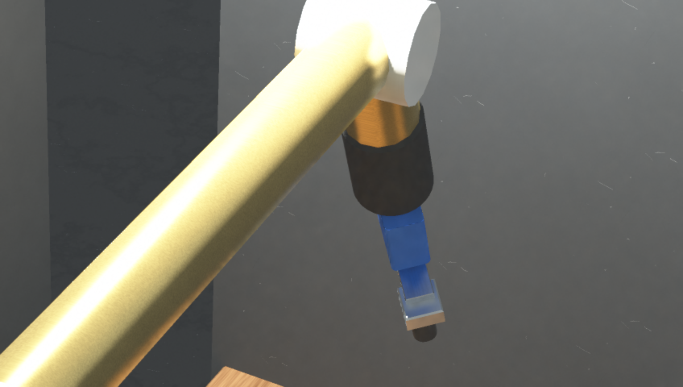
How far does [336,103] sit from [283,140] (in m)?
0.061

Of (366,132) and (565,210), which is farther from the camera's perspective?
(565,210)

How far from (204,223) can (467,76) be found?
53.8 centimetres

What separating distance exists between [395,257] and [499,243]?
224 mm

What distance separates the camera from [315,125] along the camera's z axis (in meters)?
1.168

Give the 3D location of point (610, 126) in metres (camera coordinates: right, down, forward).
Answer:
(0.175, -0.043, 1.540)

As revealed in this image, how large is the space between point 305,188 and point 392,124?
370 millimetres

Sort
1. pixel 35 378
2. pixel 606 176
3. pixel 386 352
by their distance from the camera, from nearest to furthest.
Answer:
1. pixel 35 378
2. pixel 606 176
3. pixel 386 352

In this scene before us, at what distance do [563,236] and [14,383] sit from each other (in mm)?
728

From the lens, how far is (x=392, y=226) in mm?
1392

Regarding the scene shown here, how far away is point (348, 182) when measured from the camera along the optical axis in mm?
1662

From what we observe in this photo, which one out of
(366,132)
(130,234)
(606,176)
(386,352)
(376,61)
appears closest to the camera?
(130,234)

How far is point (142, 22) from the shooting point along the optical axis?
11.508 feet

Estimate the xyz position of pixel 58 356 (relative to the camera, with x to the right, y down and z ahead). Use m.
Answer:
(-0.113, 0.065, 0.951)

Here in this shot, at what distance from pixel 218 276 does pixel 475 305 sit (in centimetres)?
21.0

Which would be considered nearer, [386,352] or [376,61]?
[376,61]

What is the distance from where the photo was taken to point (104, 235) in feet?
9.996

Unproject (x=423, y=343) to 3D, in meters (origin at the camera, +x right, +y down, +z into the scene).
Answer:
(0.059, 0.107, 1.703)

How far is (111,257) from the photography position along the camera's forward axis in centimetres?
102.1

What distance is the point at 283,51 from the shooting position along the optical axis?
1.631 meters

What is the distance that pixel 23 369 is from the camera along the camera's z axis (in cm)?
93.8

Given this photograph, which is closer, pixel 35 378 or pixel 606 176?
pixel 35 378

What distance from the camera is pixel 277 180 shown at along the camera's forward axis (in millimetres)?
1125
